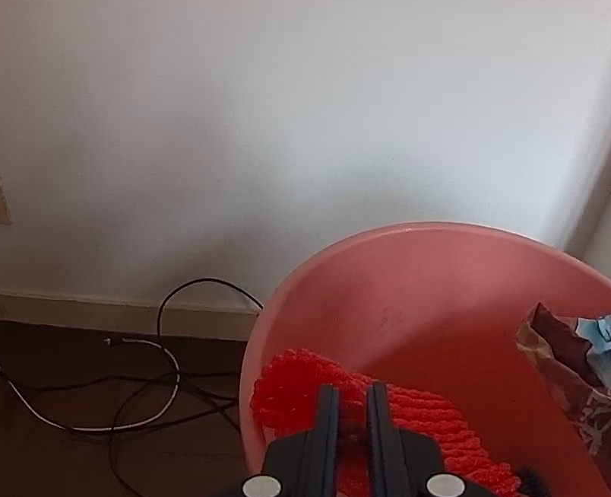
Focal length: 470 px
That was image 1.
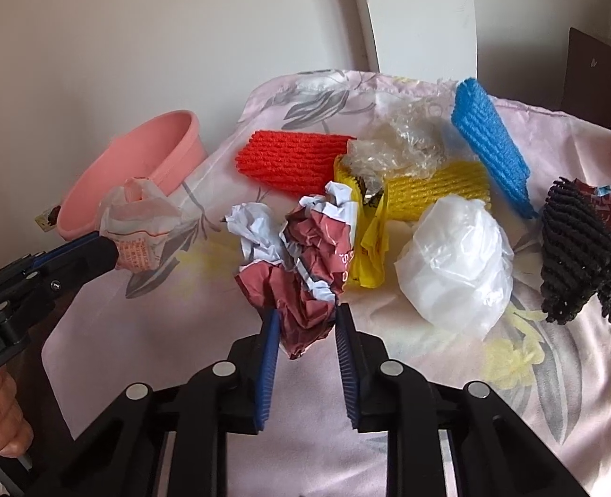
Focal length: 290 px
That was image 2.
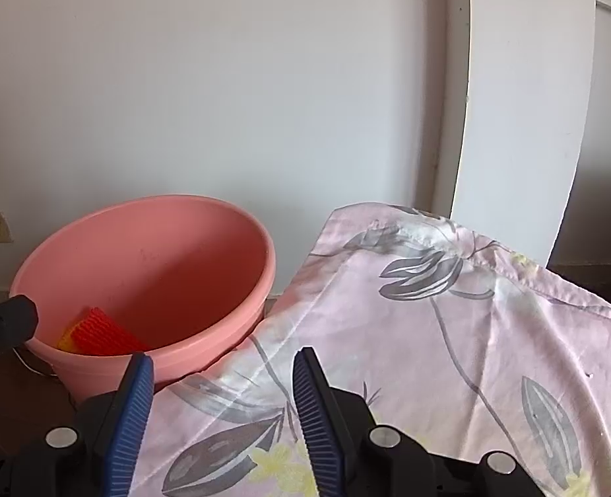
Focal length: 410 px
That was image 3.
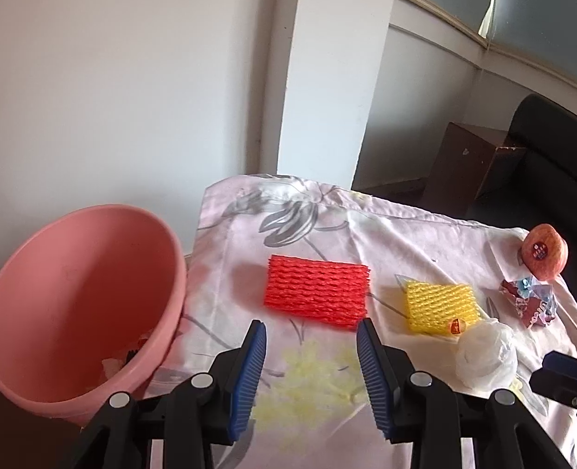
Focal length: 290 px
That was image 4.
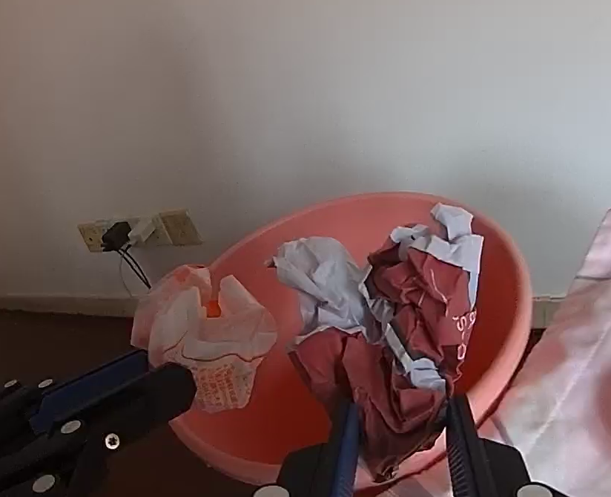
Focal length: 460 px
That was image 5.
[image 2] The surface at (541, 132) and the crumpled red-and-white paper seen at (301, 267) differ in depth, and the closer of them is the crumpled red-and-white paper seen at (301, 267).
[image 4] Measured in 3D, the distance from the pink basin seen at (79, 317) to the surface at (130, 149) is 43.6 centimetres.
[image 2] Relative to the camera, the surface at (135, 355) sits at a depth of 16.6 centimetres.
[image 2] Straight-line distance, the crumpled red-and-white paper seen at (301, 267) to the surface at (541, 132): 25.6 centimetres.
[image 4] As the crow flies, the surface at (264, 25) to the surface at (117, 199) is 55.5 centimetres.
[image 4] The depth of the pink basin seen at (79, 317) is 28.7 centimetres.
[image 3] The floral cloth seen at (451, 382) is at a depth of 26.1 centimetres.
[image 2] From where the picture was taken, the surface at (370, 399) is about 7.2 centimetres away.
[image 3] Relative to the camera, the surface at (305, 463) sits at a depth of 21.1 centimetres.
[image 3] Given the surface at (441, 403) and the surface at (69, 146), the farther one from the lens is the surface at (69, 146).
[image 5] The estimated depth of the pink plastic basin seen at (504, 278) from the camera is 23.8 centimetres.
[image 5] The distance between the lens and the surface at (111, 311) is 137.3 centimetres.
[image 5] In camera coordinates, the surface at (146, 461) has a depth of 93.0 centimetres.
